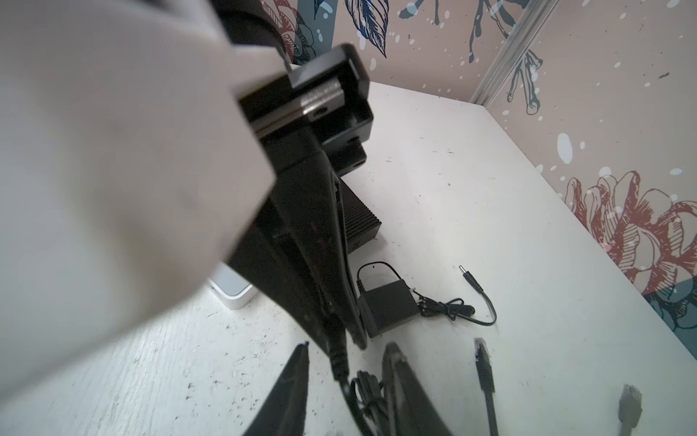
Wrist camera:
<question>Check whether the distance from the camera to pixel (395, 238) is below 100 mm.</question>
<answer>no</answer>
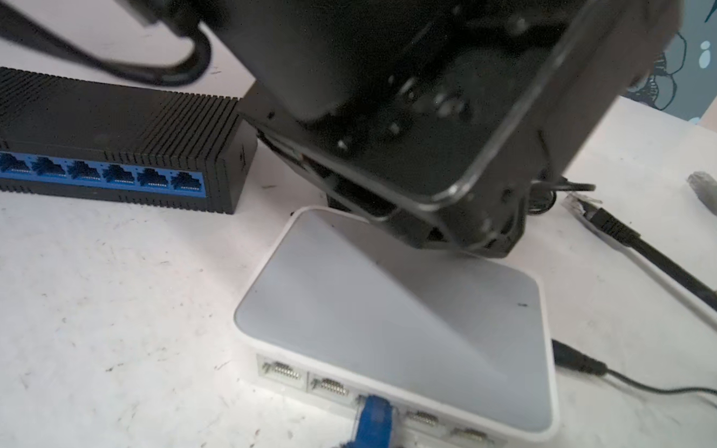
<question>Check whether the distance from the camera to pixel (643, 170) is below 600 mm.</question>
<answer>yes</answer>
